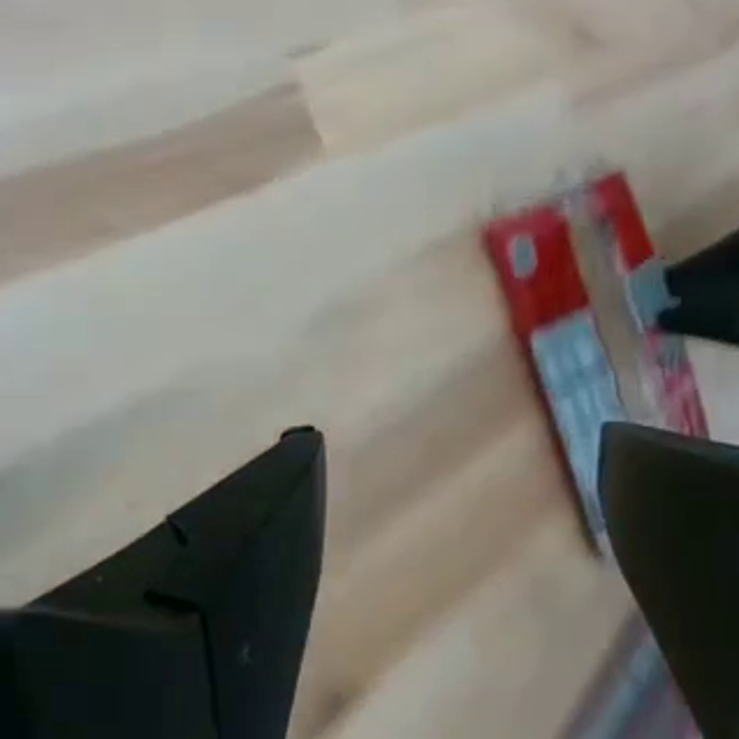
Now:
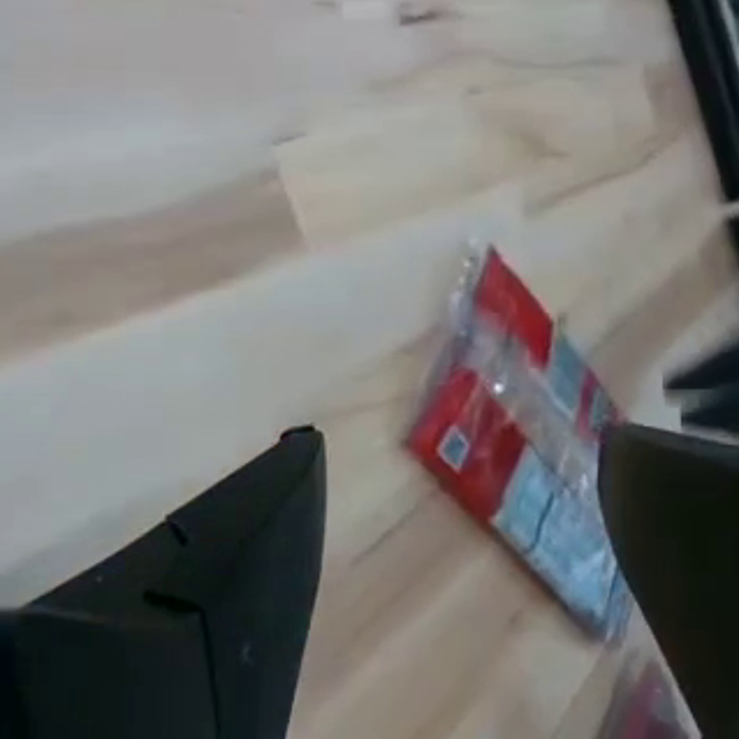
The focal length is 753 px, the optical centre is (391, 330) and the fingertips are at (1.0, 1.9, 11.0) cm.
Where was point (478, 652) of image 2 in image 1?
[507, 528]
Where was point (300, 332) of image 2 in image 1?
[327, 232]
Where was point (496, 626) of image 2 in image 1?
[526, 506]
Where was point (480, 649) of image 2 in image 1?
[509, 526]
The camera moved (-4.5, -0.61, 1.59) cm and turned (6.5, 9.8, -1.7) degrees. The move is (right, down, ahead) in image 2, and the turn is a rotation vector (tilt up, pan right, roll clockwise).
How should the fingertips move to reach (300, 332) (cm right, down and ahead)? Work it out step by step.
In image 1: (327, 232)
Lens distortion: small
With the camera's turn undone = (327, 232) rotated by (-6.5, -9.8, 1.7) degrees = (197, 313)
Disparity in x = 197 - 300 = -103 px
Pixels from centre = 197 - 391 = -194 px
Depth = (focal length * move right - pixels from centre * move ahead) / disparity = (753 * (-4.5) - (-194) * 1.59) / (-103) = (-3388.5 - (-308.46)) / (-103) = -3080.04 / (-103) = 29.9 cm
Right of the camera = (x - centre x) * depth / focal length = (300 - 391) * 29.9 / 753 = -3.6 cm
Down from the camera = (y - centre y) * depth / focal length = (332 - 330) * 29.9 / 753 = 0.1 cm
Offset = (right, down, depth) - fingertips = (-3.6, 0.1, 29.9) - (1.0, 1.9, 11.0) = (-4.6, -1.8, 18.9) cm
If I closed now, would that point be between the fingertips? no
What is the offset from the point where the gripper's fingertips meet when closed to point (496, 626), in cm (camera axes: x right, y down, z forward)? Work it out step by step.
In image 1: (526, 506)
Lens distortion: small
With the camera's turn undone = (526, 506) rotated by (-6.5, -9.8, 1.7) degrees = (391, 598)
Disparity in x = 391 - 496 = -105 px
Pixels from centre = 391 - 391 = 0 px
Depth = (focal length * move right - pixels from centre * move ahead) / disparity = (753 * (-4.5) - 0 * 1.59) / (-105) = (-3388.5 - 0) / (-105) = -3388.5 / (-105) = 32.3 cm
Right of the camera = (x - centre x) * depth / focal length = (496 - 391) * 32.3 / 753 = 4.5 cm
Down from the camera = (y - centre y) * depth / focal length = (626 - 330) * 32.3 / 753 = 12.7 cm
Offset = (right, down, depth) - fingertips = (4.5, 12.7, 32.3) - (1.0, 1.9, 11.0) = (3.5, 10.8, 21.3) cm
If I closed now, would that point be between the fingertips? no
